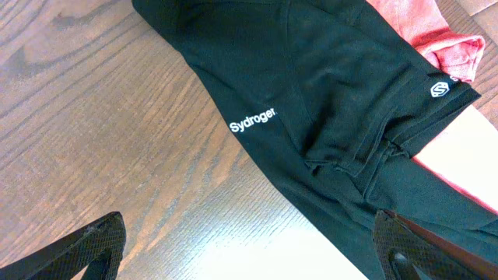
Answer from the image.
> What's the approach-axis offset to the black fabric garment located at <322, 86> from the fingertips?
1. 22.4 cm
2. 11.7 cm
1
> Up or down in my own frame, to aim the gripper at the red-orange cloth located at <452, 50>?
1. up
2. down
1
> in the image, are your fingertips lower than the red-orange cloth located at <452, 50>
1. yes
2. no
1
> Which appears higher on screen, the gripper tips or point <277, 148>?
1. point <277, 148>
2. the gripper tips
1
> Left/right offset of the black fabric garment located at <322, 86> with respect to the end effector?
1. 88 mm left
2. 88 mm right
2
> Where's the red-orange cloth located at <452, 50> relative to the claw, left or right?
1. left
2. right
2
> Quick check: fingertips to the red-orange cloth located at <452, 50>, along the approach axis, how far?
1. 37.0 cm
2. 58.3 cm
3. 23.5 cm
3
